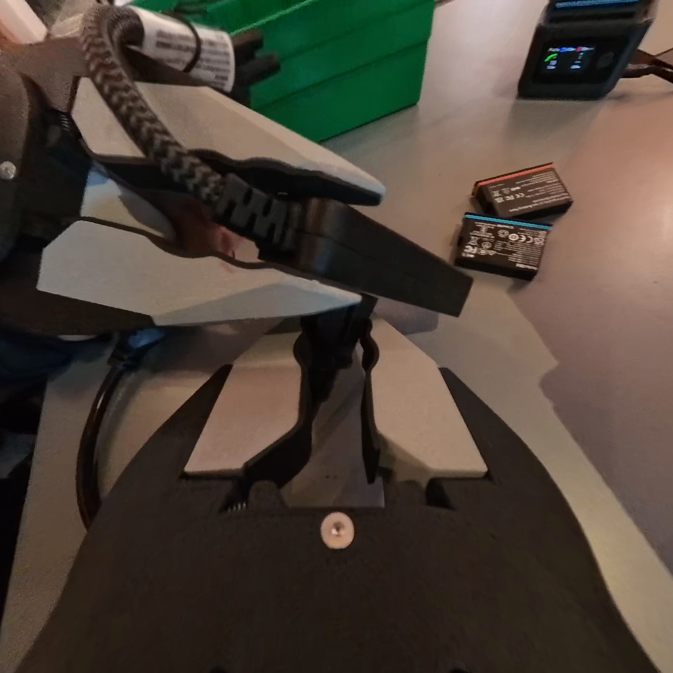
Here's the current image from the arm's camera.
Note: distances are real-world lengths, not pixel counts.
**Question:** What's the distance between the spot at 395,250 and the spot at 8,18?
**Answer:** 567.8 centimetres

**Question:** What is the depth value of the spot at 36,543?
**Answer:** 17.8 centimetres

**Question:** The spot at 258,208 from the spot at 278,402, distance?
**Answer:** 5.5 centimetres

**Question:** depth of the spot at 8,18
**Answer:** 301.5 centimetres

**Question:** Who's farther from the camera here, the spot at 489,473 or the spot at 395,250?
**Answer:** The spot at 395,250

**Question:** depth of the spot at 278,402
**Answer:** 8.1 centimetres

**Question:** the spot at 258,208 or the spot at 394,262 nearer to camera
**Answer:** The spot at 258,208

